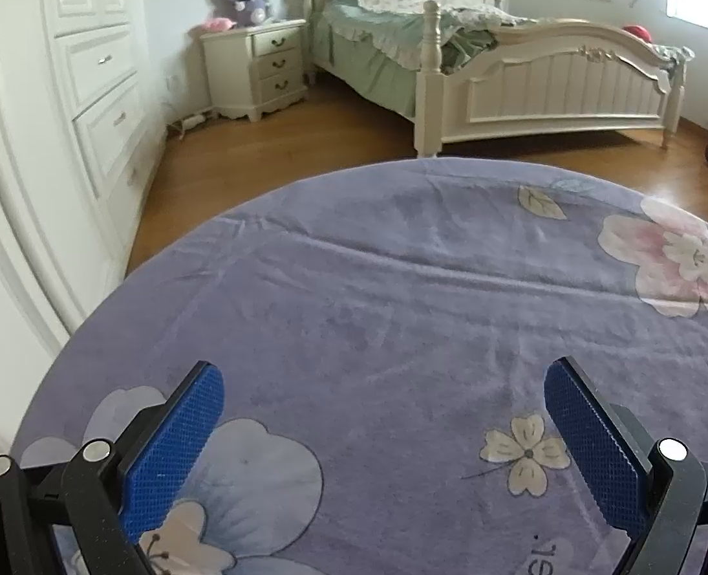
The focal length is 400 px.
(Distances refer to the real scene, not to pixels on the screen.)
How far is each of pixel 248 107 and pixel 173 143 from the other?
52.0cm

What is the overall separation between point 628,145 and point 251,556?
2.60 metres

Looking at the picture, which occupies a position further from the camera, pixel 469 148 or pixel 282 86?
pixel 282 86

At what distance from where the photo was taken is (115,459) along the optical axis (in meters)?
0.07

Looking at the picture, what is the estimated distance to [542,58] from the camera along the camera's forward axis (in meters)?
1.34

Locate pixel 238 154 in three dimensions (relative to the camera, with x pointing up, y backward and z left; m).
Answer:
(0.664, -1.902, 0.594)

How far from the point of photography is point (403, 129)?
6.485 ft

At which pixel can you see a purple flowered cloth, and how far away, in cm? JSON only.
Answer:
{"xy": [429, 319], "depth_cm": 21.4}

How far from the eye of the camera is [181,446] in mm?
87

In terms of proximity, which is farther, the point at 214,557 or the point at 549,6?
the point at 549,6

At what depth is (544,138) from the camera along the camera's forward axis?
6.161 ft

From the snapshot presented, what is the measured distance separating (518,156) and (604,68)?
0.67 metres

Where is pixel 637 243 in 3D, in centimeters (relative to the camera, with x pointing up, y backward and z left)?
(3.0, -24.8, -21.5)

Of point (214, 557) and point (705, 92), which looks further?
point (705, 92)

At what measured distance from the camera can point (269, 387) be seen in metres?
0.19

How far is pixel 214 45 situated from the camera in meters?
2.08

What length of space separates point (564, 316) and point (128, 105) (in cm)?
168.5

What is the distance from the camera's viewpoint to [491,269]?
0.24 metres
